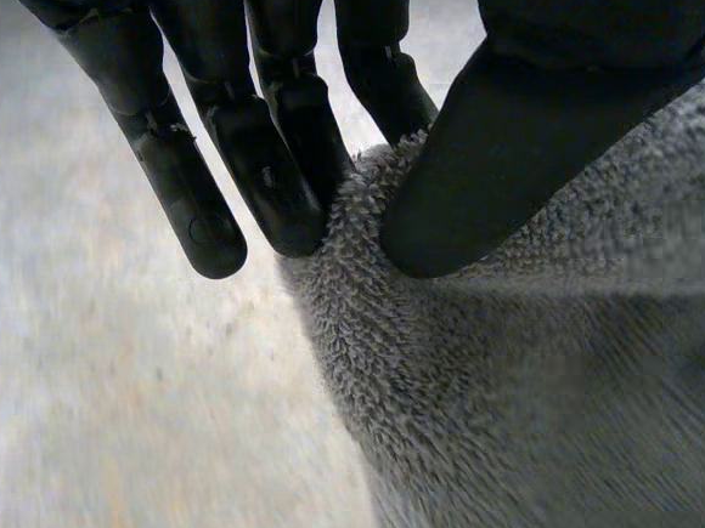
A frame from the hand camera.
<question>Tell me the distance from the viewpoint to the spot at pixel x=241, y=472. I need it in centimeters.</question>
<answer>54.1 cm</answer>
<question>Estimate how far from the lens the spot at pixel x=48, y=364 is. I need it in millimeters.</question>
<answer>612 mm</answer>
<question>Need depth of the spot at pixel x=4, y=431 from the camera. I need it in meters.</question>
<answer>0.571 m</answer>
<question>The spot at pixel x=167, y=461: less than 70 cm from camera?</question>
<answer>yes</answer>
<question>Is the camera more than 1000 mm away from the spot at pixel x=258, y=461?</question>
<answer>no</answer>
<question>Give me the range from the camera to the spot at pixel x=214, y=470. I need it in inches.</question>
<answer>21.3 in</answer>
